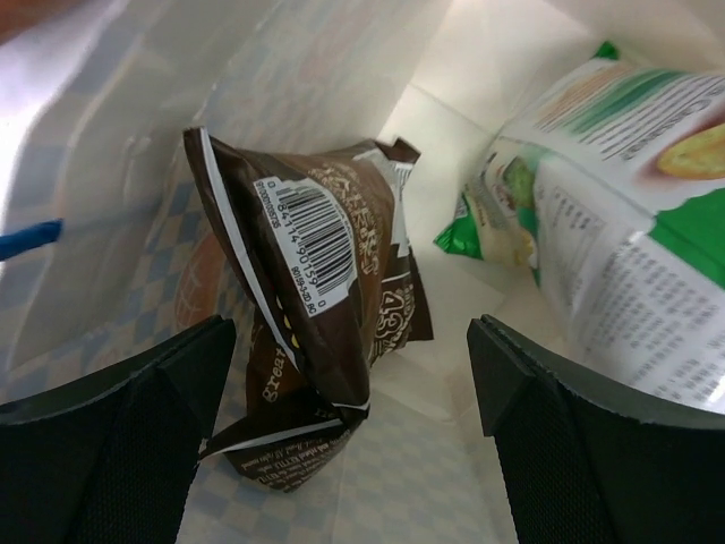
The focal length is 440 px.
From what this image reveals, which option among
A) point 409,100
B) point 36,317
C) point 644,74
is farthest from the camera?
point 409,100

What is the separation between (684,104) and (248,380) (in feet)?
0.727

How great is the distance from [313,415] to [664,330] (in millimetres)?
122

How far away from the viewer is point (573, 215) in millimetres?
189

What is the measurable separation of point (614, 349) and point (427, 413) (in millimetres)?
160

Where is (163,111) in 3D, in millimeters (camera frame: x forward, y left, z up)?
(104, 49, 39)

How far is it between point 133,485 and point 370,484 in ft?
0.414

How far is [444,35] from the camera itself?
12.17 inches

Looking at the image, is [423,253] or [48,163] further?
[423,253]

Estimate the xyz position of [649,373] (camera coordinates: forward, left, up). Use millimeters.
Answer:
(145, -93, -32)

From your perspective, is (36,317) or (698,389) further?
(698,389)

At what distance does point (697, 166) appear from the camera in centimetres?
15.6

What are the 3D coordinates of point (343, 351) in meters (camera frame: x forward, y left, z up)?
(0.130, 0.008, -0.022)

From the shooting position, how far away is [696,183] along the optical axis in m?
0.152

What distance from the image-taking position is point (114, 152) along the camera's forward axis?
0.095m

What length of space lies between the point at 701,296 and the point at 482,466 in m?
0.159

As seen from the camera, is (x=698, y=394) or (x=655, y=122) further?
(x=655, y=122)

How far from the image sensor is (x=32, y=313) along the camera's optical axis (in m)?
0.094

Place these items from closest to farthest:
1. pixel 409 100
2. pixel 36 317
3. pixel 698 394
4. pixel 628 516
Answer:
1. pixel 628 516
2. pixel 36 317
3. pixel 698 394
4. pixel 409 100

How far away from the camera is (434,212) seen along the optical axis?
339 mm

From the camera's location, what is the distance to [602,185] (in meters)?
0.180

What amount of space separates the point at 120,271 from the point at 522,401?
0.111m

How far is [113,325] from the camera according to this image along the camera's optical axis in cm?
12.9
